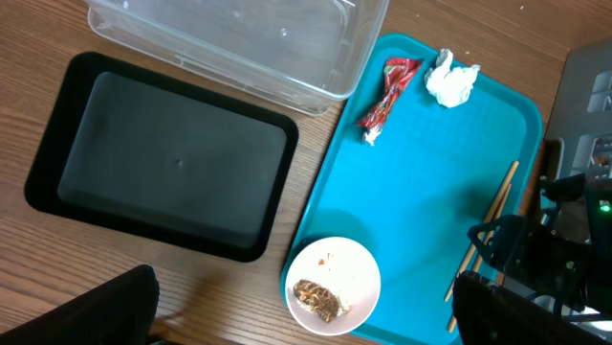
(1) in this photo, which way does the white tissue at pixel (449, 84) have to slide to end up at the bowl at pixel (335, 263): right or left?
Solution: left
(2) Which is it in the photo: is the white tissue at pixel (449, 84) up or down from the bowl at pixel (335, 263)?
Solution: up
